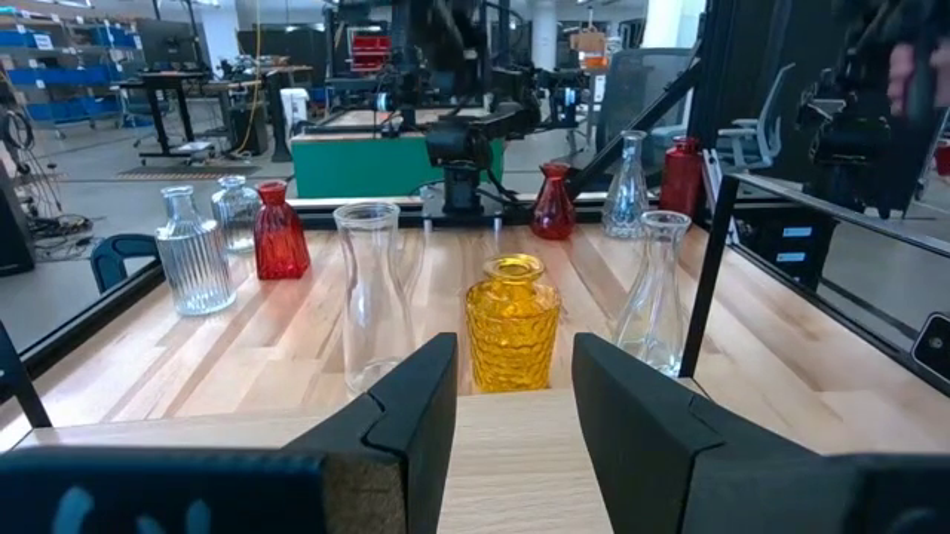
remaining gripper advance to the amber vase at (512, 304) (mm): 220
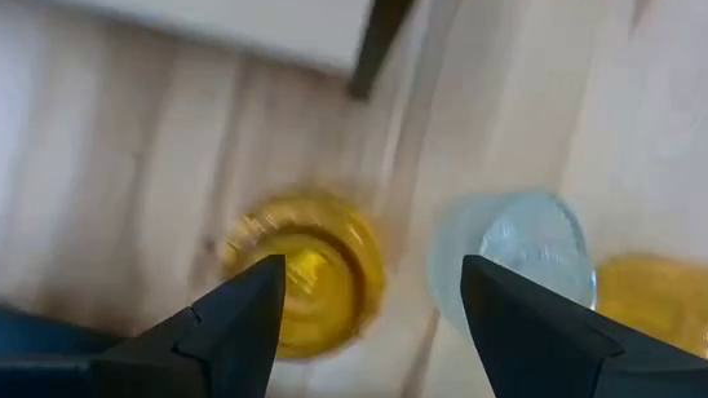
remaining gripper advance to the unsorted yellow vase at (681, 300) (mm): 51
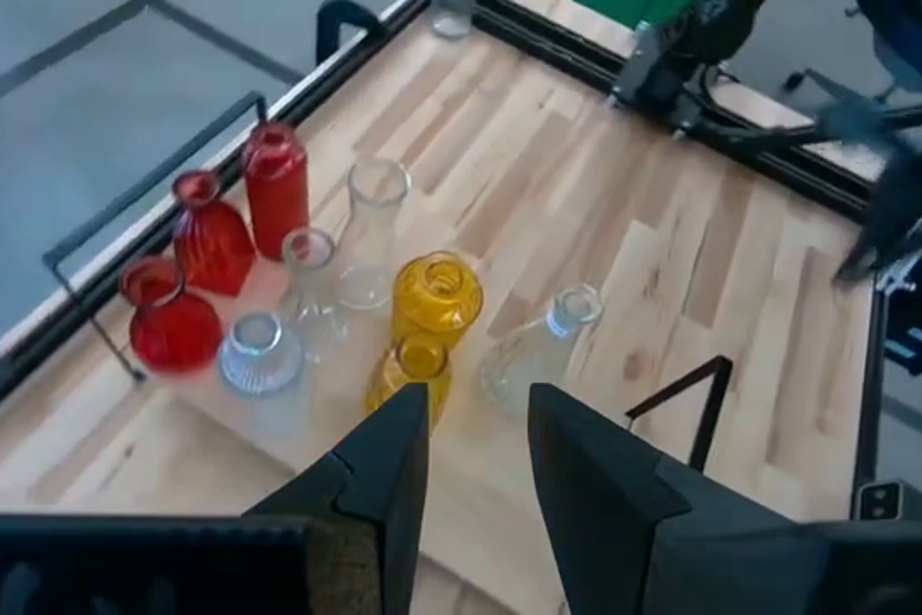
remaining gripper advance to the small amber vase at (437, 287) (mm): 307
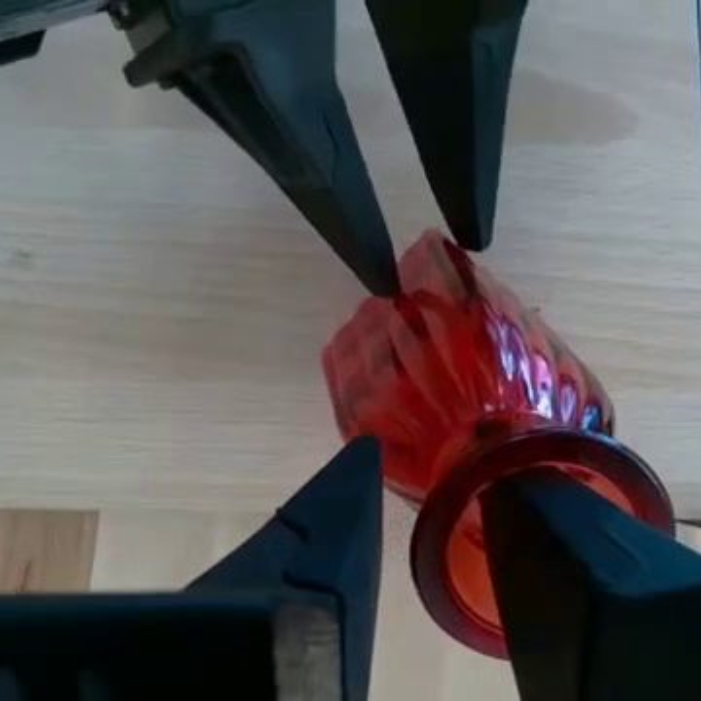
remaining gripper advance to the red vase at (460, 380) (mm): 16
